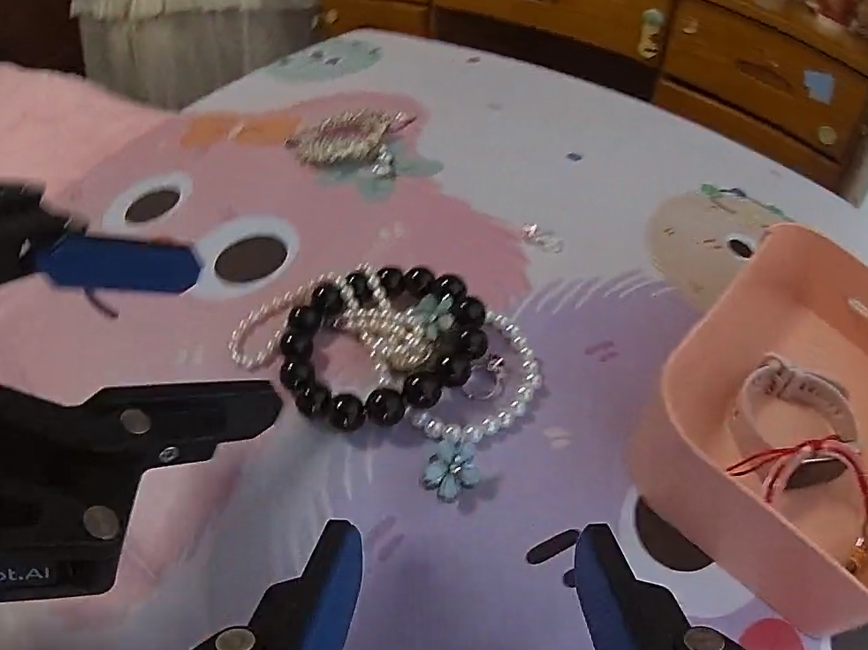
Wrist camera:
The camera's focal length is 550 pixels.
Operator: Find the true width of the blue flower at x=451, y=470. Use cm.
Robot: 2.1 centimeters
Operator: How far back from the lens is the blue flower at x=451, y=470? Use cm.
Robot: 21.1 centimeters
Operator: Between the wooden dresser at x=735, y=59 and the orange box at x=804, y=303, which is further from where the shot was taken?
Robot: the wooden dresser
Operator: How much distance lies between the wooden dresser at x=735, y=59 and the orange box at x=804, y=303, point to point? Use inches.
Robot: 26.5 inches
